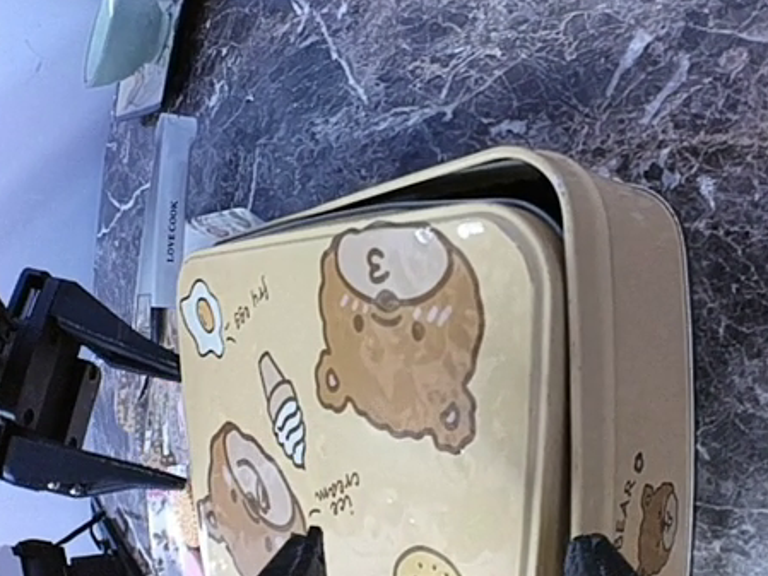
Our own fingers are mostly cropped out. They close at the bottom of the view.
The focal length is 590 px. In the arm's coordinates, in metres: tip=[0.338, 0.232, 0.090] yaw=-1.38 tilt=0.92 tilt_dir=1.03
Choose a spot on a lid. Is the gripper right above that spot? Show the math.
Lid: at (375, 371)
Going straight down, the gripper lands at: (514, 536)
Gap right in the picture ~ -0.043 m
Gap up in the picture ~ 0.033 m
Picture right, in the arm's axes = (cos(yaw), sin(yaw)) = (cos(-1.38), sin(-1.38)) = (0.190, -0.982)
Picture up, in the arm's axes = (-sin(yaw), cos(yaw)) = (0.982, 0.190)
Move = gap right * picture right + gap up * picture up = -0.043 * (0.190, -0.982) + 0.033 * (0.982, 0.190) = (0.024, 0.048) m
New position = tip + move = (0.338, 0.232) + (0.024, 0.048) = (0.362, 0.280) m
Distance to move = sqrt(0.024**2 + 0.048**2) = 0.054 m
Lined up (within 0.02 m)? 0.054 >= 0.02, so no
